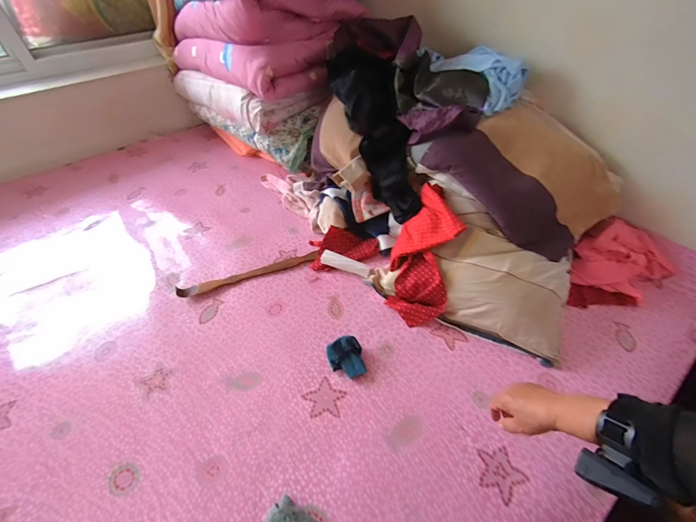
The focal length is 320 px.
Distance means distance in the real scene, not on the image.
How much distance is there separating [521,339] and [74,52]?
6.078ft

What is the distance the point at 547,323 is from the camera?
67.9 cm

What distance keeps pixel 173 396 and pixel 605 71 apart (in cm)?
128.4

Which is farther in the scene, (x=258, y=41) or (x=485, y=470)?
(x=258, y=41)

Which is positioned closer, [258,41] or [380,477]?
[380,477]

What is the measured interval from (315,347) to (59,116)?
5.022 feet

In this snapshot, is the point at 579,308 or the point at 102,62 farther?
the point at 102,62

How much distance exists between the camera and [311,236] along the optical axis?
0.969 m

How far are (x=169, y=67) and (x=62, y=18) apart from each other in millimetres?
389

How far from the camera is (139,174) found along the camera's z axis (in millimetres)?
1227

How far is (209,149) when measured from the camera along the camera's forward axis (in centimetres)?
133.9

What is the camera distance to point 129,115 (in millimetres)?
1483

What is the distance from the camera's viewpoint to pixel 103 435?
0.597 meters

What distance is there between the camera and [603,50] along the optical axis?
31.09 inches

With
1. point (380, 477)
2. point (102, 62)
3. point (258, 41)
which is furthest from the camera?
point (102, 62)

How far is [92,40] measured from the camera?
1293 mm

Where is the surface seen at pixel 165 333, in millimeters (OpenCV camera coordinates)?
(-424, 169, 752)

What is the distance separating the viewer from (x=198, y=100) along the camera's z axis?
4.097ft

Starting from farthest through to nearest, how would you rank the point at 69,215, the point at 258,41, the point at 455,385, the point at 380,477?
the point at 69,215
the point at 258,41
the point at 455,385
the point at 380,477

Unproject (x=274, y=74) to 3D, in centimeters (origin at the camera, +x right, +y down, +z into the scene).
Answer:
(-21.9, -56.0, 97.0)

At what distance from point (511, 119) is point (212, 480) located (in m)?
0.986

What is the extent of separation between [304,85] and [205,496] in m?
1.117

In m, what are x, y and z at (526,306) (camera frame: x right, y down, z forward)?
(0.373, 0.095, 0.676)
